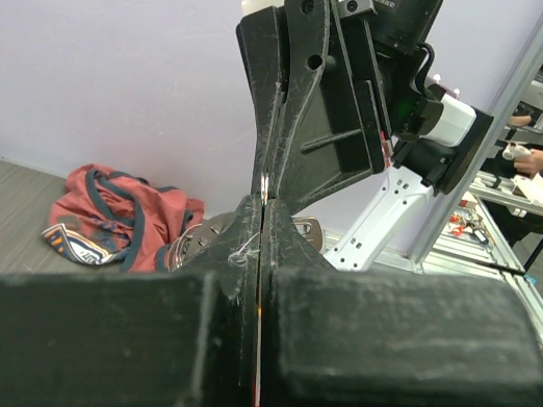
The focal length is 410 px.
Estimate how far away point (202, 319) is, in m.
0.038
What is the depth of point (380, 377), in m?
0.030
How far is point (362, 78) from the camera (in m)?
0.223
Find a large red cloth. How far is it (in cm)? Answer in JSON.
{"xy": [111, 218], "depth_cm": 71.1}
